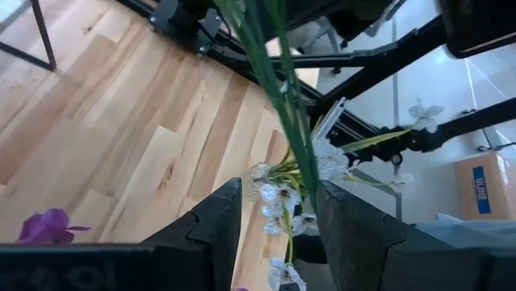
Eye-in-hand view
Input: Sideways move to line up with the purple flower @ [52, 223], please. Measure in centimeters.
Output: 13.7 cm left.
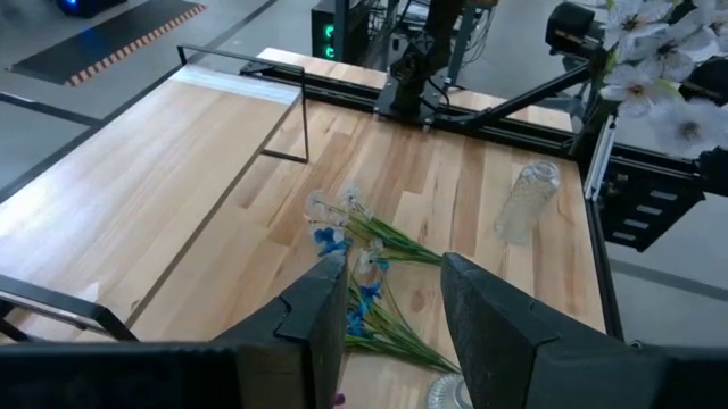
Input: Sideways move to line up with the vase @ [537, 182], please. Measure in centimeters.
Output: 22.0 cm right.
